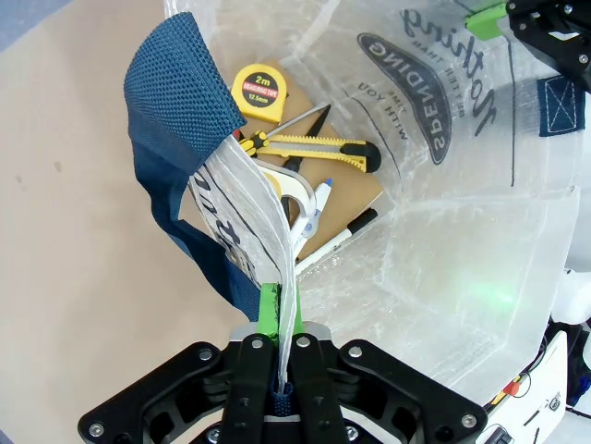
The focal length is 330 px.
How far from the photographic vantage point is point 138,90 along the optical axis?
0.113m

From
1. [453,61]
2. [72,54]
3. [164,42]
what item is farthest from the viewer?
[72,54]

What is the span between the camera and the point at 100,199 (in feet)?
1.085

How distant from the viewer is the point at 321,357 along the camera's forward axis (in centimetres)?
10.1

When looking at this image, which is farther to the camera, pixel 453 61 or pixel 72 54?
pixel 72 54

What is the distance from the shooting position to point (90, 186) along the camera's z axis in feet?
1.069

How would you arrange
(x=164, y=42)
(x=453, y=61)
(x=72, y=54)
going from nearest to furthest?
(x=164, y=42) < (x=453, y=61) < (x=72, y=54)

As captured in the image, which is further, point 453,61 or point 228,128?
point 453,61

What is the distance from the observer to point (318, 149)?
394 mm

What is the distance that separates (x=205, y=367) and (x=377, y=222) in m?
0.360

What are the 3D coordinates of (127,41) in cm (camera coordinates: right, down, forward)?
(-19.6, -21.8, 31.5)

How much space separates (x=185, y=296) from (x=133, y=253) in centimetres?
7.8

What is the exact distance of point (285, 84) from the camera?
1.226ft

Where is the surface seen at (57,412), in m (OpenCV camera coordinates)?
(-0.331, 0.258, 0.328)

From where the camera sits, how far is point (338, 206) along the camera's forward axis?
41.1 cm

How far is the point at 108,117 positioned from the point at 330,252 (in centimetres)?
31.2

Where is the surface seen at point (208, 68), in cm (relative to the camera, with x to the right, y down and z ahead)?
(-3.0, -5.4, 10.3)

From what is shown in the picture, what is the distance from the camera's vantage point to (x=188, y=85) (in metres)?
0.106

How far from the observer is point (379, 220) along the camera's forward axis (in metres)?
0.427

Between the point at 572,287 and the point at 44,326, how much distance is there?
88.7cm

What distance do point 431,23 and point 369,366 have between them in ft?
0.774

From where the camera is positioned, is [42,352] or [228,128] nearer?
[228,128]
